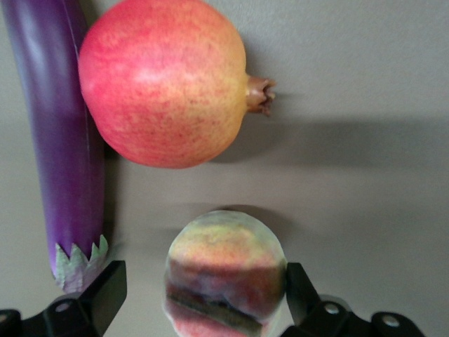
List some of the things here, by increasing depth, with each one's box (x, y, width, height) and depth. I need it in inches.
- red pomegranate: [79, 0, 196, 168]; 3.8 in
- peach: [165, 211, 122, 126]; 5.3 in
- purple eggplant: [0, 0, 107, 293]; 5.5 in

